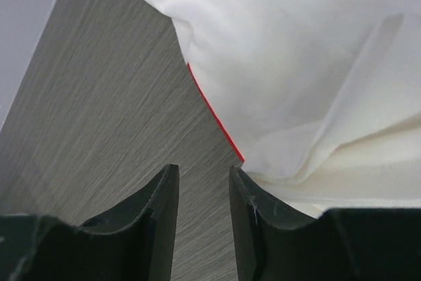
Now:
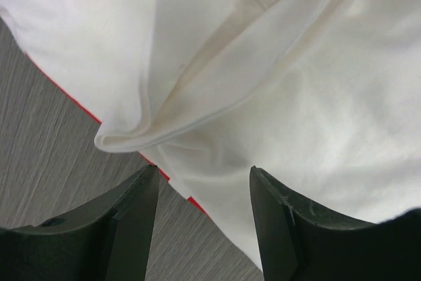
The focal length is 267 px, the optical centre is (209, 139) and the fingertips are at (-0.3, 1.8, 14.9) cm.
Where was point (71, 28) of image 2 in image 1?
[244, 57]
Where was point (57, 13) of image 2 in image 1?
[237, 41]
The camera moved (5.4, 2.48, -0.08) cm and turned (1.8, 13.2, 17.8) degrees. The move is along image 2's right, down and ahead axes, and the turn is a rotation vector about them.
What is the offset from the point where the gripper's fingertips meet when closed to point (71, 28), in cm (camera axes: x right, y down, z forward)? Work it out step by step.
In image 1: (244, 57)
Lens distortion: small
Corrected for the turn = (244, 57) rotated by (-1.8, -13.2, -17.8) degrees = (158, 68)
Parallax in x = 158 - 71 = 87 px
Pixels from centre = 158 - 209 = -51 px
Depth = (focal length × move right - pixels from centre × move ahead) / parallax = (267 × 5.4 - (-51) × (-0.08)) / 87 = (1441.8 - 4.08) / 87 = 1437.72 / 87 = 16.5 cm
Right of the camera ≈ -8.6 cm
Down from the camera ≈ -7.0 cm
From the fingertips = (right, down, depth) - fingertips = (-8.6, -7.0, 16.5) - (-0.3, 1.8, 14.9) = (-8.3, -8.8, 1.6) cm
Would the fingertips close on that exact spot? no
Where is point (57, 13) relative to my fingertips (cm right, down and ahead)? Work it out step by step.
In image 1: (237, 41)
Lens distortion: small
Corrected for the turn = (237, 41) rotated by (-1.8, -13.2, -17.8) degrees = (146, 55)
Parallax in x = 146 - 57 = 89 px
Pixels from centre = 146 - 209 = -63 px
Depth = (focal length × move right - pixels from centre × move ahead) / parallax = (267 × 5.4 - (-63) × (-0.08)) / 89 = (1441.8 - 5.04) / 89 = 1436.76 / 89 = 16.1 cm
Right of the camera ≈ -9.3 cm
Down from the camera ≈ -7.7 cm
From the fingertips = (right, down, depth) - fingertips = (-9.3, -7.7, 16.1) - (-0.3, 1.8, 14.9) = (-9.0, -9.5, 1.2) cm
Would the fingertips close on that exact spot? no
